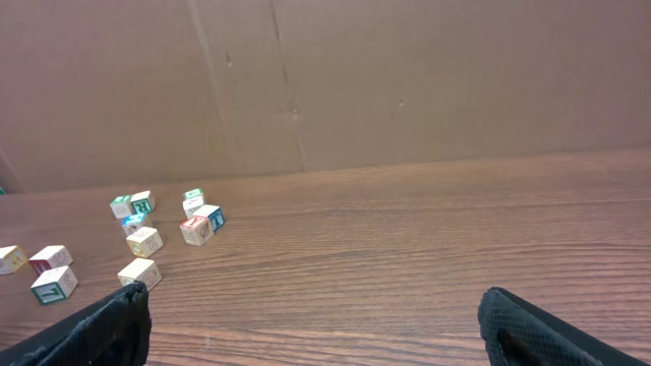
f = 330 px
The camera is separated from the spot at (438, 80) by 54.3 centimetres.
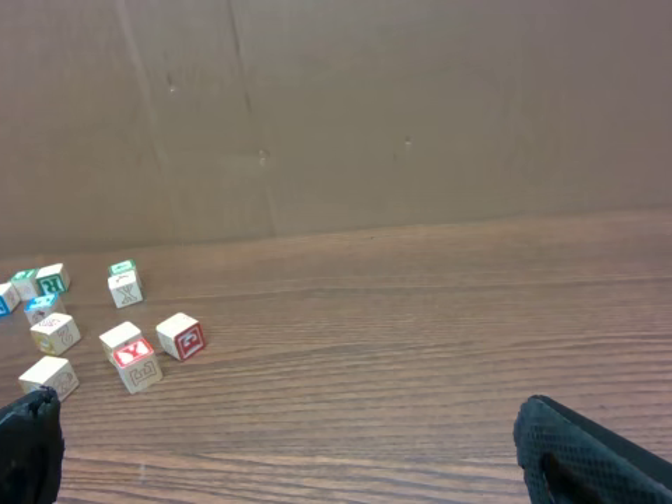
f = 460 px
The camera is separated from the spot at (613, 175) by 57.7 centimetres.
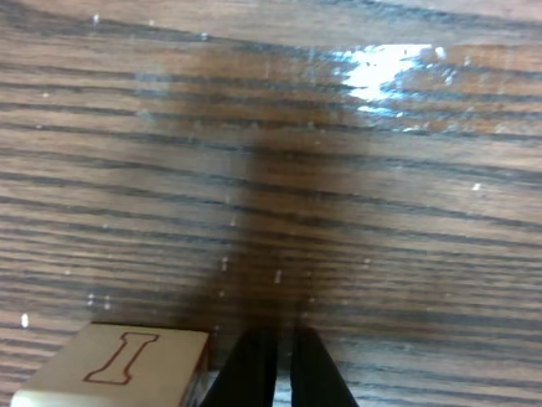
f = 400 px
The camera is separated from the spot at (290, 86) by 8.8 centimetres.
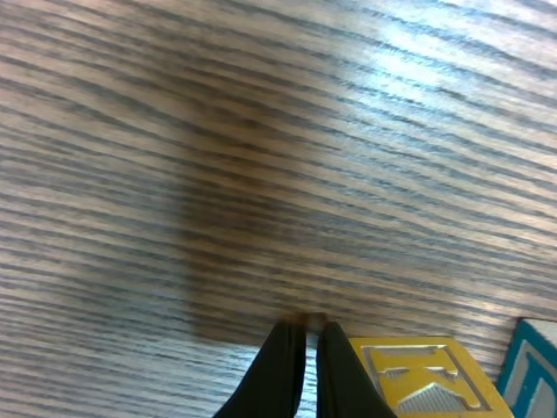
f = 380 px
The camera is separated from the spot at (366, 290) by 9.5 centimetres.
